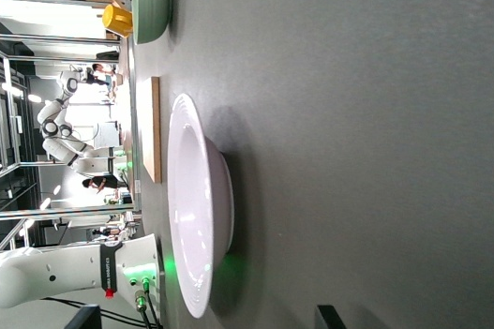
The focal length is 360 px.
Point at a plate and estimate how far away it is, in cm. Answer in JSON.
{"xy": [200, 214], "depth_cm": 38.8}
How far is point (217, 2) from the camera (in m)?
0.34
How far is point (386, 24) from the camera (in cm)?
13.6
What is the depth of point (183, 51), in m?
0.51
